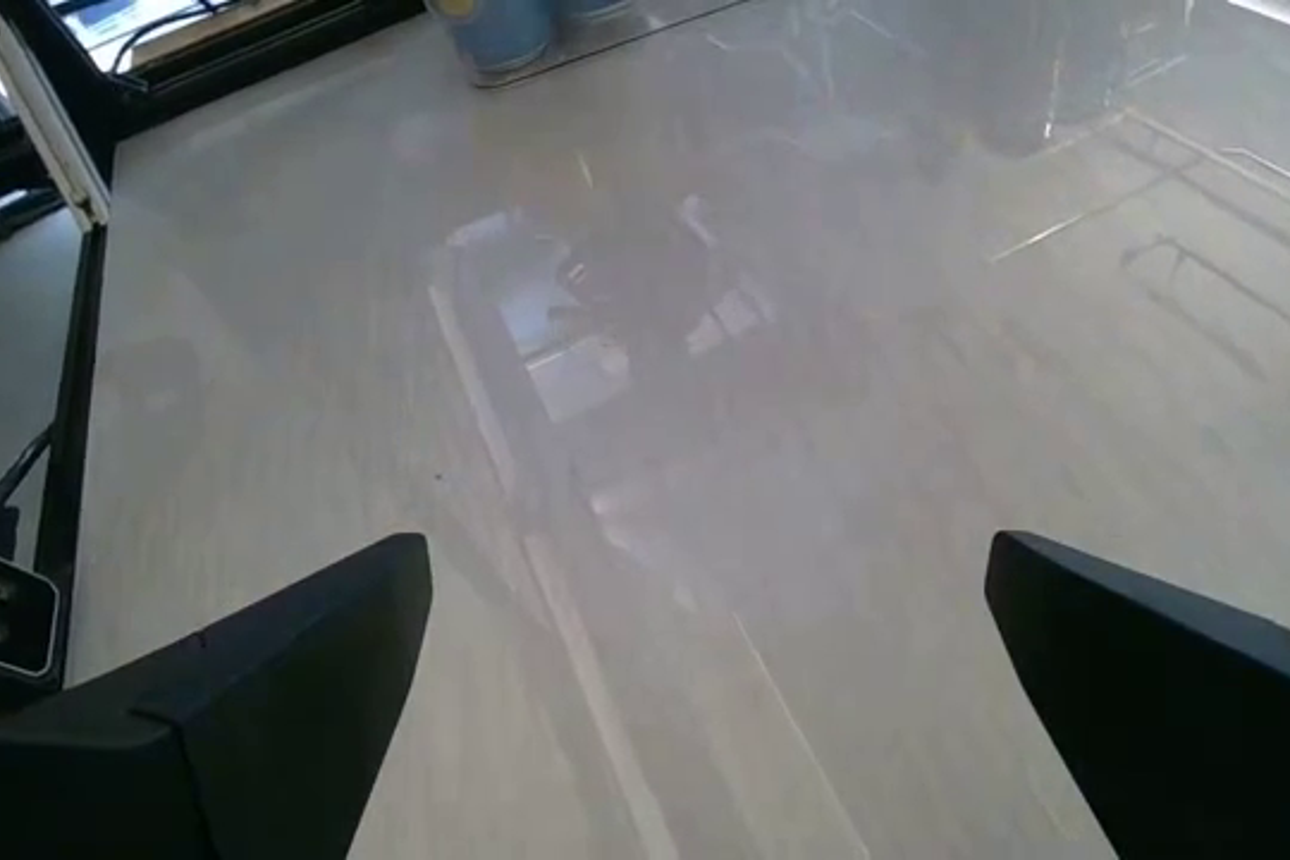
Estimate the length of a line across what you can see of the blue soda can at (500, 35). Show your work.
Actual span ≈ 5.9 cm
Edges: (452, 35), (550, 35)
Span in the image = 550 - 452 = 98 px
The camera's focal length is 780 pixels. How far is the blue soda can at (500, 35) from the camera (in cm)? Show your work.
Distance from the camera = focal length · actual span / span in the image = 780 · 5.9 / 98 = 47.0 cm
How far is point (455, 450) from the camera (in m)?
0.311
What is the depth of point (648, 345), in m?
0.322
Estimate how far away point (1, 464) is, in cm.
37.0
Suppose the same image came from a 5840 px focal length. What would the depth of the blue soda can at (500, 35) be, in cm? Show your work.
Distance from the camera = focal length · actual span / span in the image = 5840 · 5.9 / 98 = 351.6 cm
